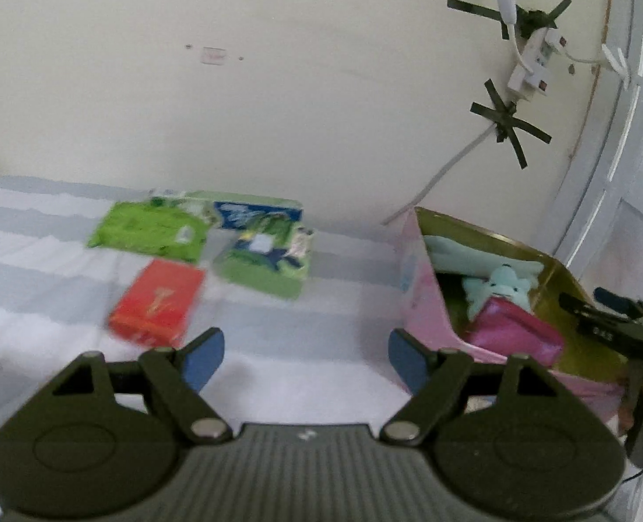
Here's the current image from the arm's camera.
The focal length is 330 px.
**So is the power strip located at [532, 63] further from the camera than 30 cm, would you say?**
Yes.

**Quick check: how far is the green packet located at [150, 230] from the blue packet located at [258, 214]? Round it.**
14 cm.

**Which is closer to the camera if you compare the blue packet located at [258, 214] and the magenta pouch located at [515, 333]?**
The magenta pouch.

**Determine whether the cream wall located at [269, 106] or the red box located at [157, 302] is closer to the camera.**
The red box.

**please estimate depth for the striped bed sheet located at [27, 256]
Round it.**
23 cm.

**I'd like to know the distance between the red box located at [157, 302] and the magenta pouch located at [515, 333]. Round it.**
32 cm.

